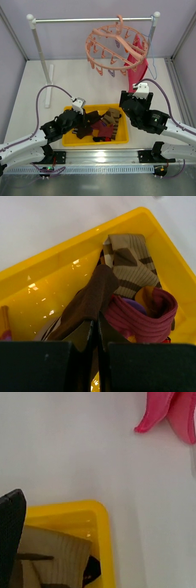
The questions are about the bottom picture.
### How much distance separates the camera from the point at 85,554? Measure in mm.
350 millimeters.

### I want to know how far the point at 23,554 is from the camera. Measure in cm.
35.4 centimeters.

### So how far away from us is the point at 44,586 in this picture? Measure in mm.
347 millimeters.

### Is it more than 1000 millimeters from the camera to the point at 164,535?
No.

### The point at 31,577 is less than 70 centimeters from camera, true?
Yes.

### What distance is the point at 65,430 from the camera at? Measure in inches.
17.4 inches.

